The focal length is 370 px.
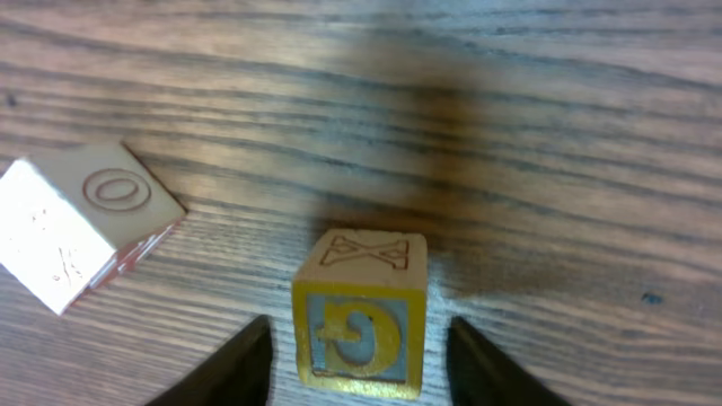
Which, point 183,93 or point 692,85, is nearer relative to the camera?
point 692,85

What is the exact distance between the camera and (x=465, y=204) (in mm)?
102

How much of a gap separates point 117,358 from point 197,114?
0.340 feet

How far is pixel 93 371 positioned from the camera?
0.145 meters

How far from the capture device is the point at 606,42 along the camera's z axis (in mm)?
85

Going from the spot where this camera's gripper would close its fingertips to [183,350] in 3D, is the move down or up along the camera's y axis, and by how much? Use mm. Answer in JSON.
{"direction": "down", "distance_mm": 20}

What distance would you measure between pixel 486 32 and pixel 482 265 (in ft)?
0.205

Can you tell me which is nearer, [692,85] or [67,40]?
[692,85]

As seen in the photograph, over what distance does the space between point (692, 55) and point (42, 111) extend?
7.03 inches

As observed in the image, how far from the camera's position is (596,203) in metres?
0.096

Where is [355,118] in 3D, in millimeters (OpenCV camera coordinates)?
(-1, -22, 100)

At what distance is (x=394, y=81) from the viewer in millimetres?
95

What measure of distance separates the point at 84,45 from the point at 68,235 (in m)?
0.058

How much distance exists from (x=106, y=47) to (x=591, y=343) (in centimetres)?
16.6

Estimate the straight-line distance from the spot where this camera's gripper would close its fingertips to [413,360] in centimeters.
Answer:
1.8

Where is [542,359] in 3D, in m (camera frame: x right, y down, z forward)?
(0.056, 0.048, 0.111)

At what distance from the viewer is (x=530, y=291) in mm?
106

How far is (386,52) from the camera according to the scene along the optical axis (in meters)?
0.093

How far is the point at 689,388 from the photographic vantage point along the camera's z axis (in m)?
0.106

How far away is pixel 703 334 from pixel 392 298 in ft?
0.305

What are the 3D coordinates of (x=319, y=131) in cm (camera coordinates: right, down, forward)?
(-1.1, -1.9, 10.2)

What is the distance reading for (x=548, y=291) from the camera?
0.343ft

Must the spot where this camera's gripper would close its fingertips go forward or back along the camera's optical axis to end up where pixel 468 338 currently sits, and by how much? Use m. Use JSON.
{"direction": "back", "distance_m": 0.017}

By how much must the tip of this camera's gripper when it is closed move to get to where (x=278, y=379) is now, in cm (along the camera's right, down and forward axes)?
(-2.8, 2.9, 3.5)
